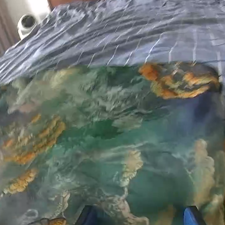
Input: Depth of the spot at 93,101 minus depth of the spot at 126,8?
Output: -1.015 m
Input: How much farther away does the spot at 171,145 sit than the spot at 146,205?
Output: 0.029 m
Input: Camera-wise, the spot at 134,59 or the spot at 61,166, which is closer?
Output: the spot at 61,166
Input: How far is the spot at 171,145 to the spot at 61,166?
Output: 0.086 m
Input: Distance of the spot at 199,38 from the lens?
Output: 0.488 m
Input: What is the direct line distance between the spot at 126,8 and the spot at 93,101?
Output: 1.251 m
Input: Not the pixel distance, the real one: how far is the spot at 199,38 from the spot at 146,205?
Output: 0.522 m
